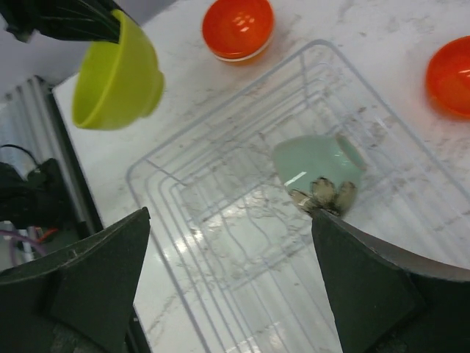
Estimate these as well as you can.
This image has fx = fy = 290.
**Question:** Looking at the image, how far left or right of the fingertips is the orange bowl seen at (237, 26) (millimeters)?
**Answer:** Approximately 11 mm right.

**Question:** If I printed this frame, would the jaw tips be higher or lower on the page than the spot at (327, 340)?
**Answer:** The jaw tips are higher in the frame.

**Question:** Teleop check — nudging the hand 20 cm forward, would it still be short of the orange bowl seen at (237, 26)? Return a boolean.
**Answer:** True

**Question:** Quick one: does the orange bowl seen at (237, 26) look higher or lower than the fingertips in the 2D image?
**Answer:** In the 2D image, the orange bowl seen at (237, 26) appears higher than the fingertips.

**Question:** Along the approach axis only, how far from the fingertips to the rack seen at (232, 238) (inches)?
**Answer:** About 5.1 in, forward only.

